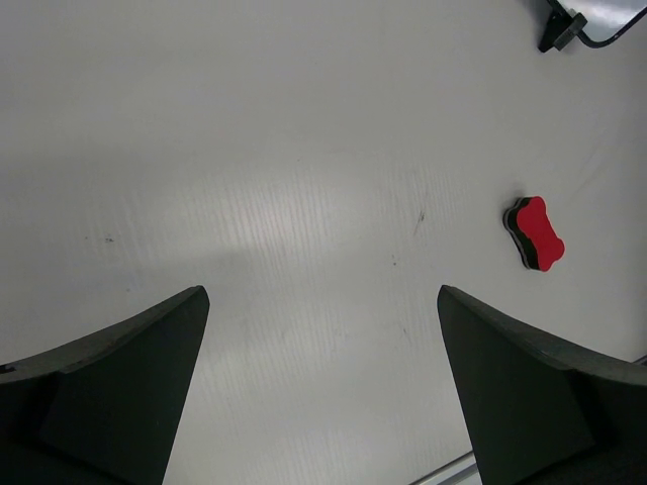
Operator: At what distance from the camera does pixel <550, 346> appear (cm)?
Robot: 8.8cm
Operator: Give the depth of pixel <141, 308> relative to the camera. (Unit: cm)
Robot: 25.5cm
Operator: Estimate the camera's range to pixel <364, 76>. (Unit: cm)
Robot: 30.9cm
